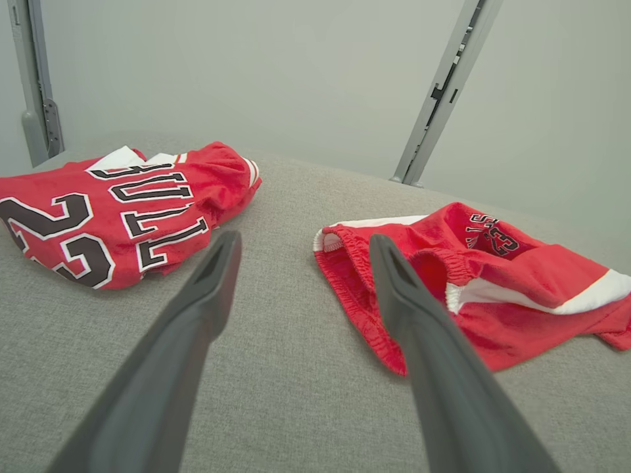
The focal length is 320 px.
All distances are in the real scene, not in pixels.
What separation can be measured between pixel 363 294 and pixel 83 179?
25.1cm

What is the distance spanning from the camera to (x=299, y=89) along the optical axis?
0.802 meters

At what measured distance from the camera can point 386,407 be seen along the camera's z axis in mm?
228

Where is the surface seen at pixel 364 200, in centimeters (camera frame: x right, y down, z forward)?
(6.7, -5.0, 44.5)

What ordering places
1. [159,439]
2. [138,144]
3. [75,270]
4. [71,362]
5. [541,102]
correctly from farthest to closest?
[541,102] → [138,144] → [75,270] → [71,362] → [159,439]

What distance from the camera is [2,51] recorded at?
576mm

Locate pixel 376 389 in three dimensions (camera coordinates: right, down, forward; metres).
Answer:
(0.043, 0.110, 0.235)

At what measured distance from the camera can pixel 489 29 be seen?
2.376 feet

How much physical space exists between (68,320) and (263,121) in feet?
2.414

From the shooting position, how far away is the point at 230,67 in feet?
2.526

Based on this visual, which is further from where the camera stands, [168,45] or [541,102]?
[541,102]

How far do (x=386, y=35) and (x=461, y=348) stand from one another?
0.842m

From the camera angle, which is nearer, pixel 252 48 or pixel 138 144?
pixel 138 144

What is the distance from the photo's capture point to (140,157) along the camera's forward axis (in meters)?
0.358

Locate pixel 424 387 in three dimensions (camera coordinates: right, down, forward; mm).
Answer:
(22, 31, 68)

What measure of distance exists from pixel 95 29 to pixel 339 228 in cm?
85.2

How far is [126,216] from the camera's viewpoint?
0.778 feet

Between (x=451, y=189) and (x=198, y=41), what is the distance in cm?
78.4

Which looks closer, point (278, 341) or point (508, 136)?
point (278, 341)

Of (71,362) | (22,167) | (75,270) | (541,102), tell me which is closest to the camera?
(71,362)

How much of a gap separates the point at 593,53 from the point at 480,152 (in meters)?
0.320

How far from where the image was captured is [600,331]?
0.324 metres

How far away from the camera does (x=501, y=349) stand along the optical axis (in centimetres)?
26.7
